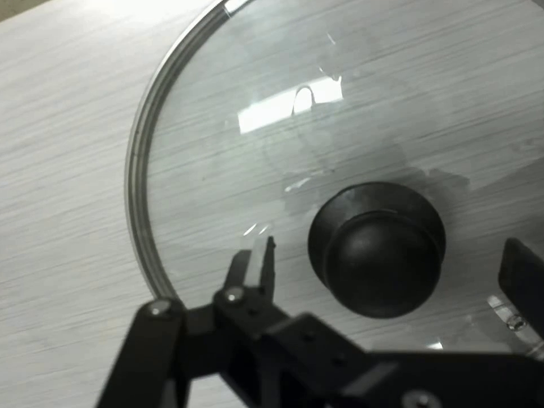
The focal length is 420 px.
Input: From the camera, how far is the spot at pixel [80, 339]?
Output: Depth: 10.5 inches.
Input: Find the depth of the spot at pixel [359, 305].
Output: Estimated at 6.5 inches.
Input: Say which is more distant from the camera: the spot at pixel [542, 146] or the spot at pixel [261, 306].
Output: The spot at pixel [542, 146] is the more distant one.
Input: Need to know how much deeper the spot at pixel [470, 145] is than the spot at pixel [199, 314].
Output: by 2.9 inches
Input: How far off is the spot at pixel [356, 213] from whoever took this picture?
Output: Roughly 6.6 inches from the viewpoint.
